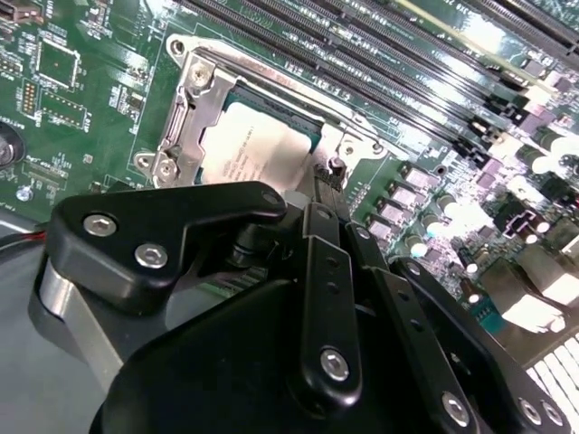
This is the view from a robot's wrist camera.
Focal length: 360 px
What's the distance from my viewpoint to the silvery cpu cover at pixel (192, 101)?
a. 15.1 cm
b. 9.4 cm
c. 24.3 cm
a. 15.1 cm
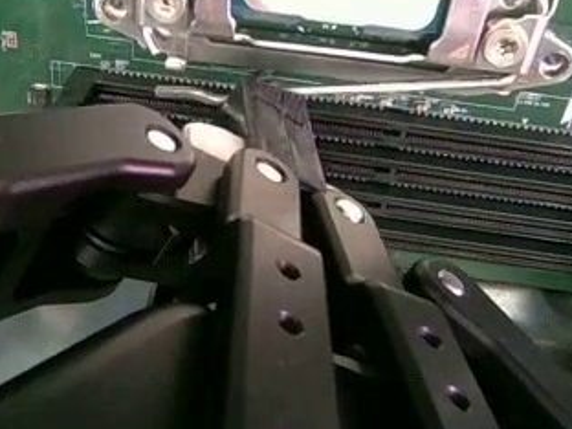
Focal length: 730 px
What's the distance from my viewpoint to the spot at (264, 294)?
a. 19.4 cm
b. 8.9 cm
b. 8.9 cm
